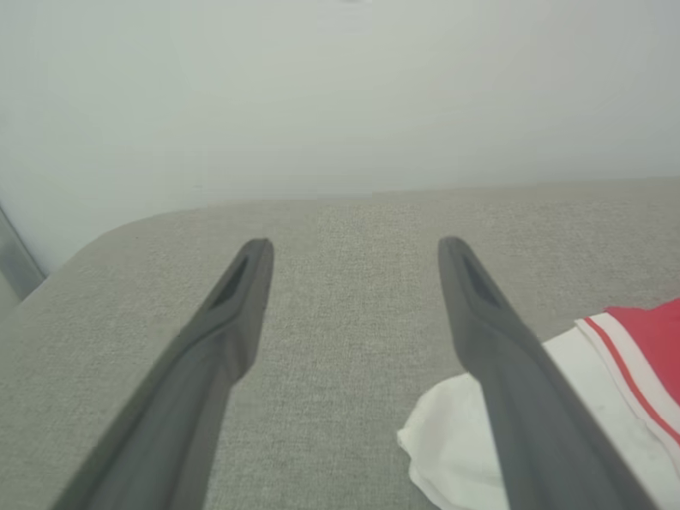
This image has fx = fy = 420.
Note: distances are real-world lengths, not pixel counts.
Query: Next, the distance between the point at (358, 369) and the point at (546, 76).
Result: 16.6 inches
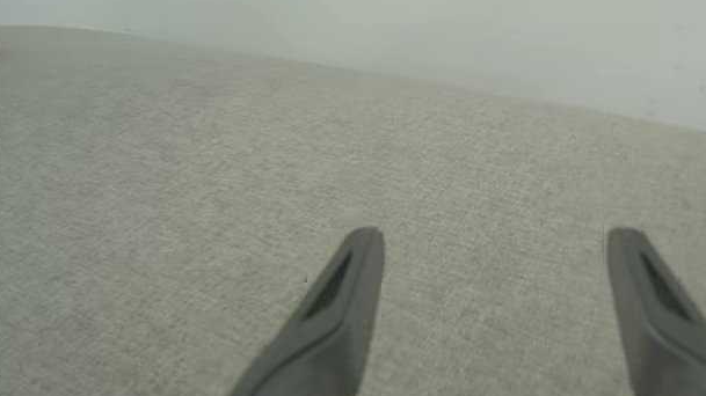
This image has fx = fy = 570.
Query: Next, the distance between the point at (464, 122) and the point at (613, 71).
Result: 8.8 inches
